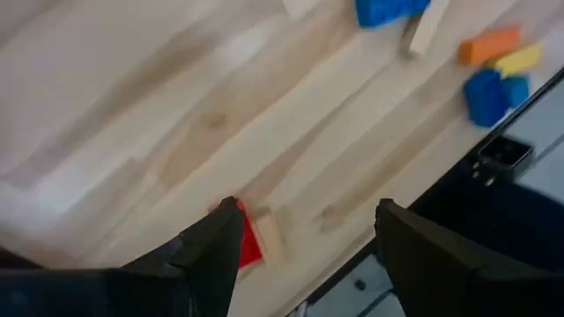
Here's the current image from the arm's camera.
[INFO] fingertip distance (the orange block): 0.332 metres.
